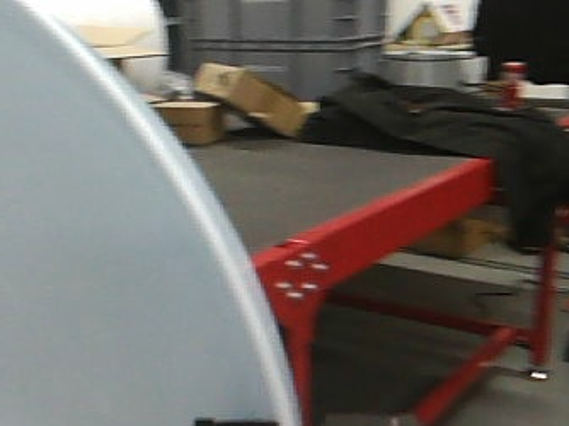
Input: Judge whether the surface at x=496, y=123 lies more than 400 cm away from the camera.
[A] Yes
[B] No
Output: [B] No
Input: whats closer to the camera the surface at x=476, y=418 or the surface at x=256, y=40
[A] the surface at x=476, y=418
[B] the surface at x=256, y=40
Output: [A] the surface at x=476, y=418
Input: How far do you reckon the surface at x=120, y=254 is from the surface at x=496, y=123?
[A] 311 cm
[B] 194 cm
[C] 793 cm
[D] 496 cm
Output: [B] 194 cm
Input: Measure how far the surface at x=247, y=79 and the surface at x=336, y=203 are from each other.
[A] 113 cm
[B] 69 cm
Output: [B] 69 cm
Input: Which has the larger distance to the camera, the surface at x=247, y=79 or the surface at x=137, y=239?
[A] the surface at x=137, y=239
[B] the surface at x=247, y=79
Output: [B] the surface at x=247, y=79
Input: How far into the scene is the surface at x=120, y=254, counting from the camera?
[A] 6 cm
[B] 13 cm
Output: [B] 13 cm
